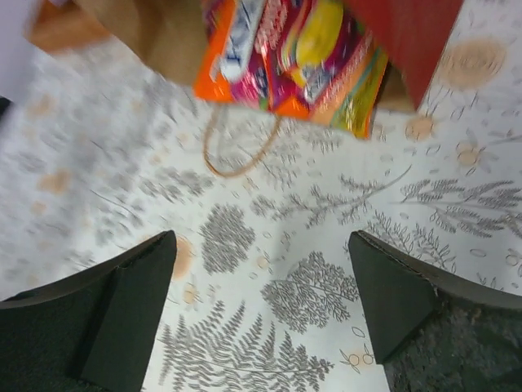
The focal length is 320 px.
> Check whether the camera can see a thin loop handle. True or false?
true
